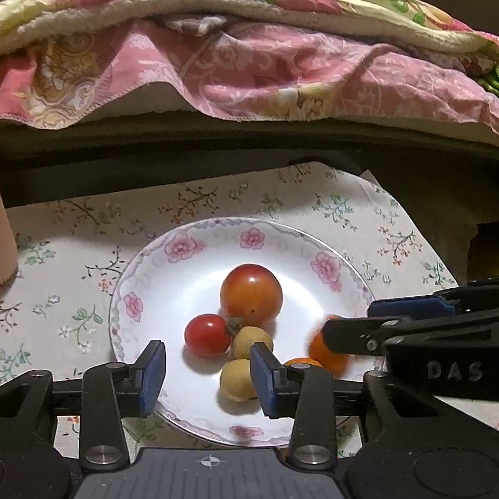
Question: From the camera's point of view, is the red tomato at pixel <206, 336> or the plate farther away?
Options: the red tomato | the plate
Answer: the plate

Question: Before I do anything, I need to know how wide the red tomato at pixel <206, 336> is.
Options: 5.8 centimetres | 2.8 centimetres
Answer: 2.8 centimetres

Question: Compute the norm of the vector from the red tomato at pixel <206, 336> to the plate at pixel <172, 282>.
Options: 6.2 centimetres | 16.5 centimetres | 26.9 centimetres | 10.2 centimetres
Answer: 6.2 centimetres

